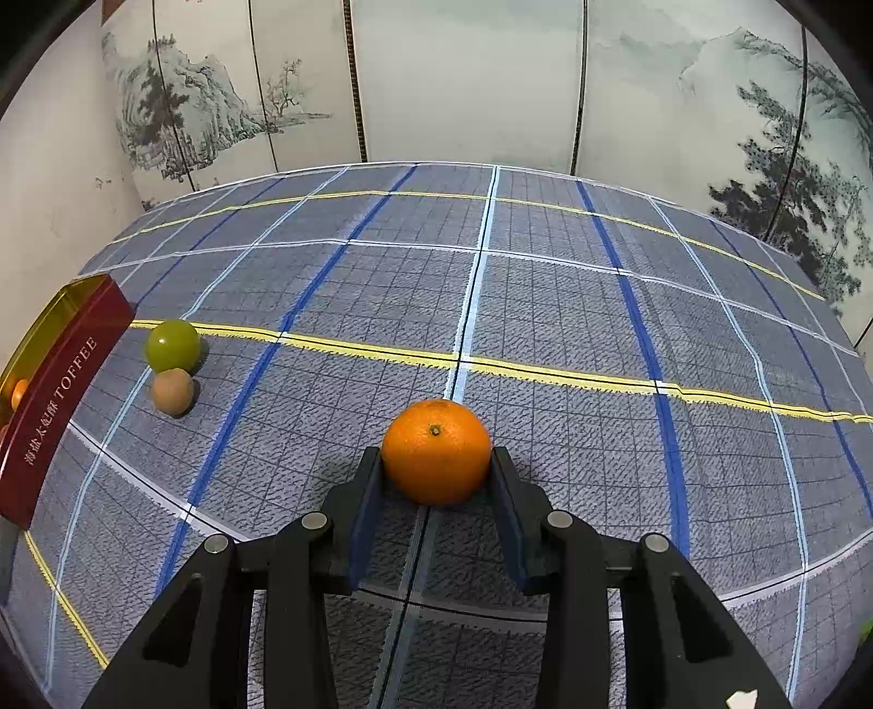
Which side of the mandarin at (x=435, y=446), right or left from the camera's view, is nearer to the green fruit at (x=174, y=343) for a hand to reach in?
left
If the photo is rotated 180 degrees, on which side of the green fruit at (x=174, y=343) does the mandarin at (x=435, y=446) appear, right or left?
left
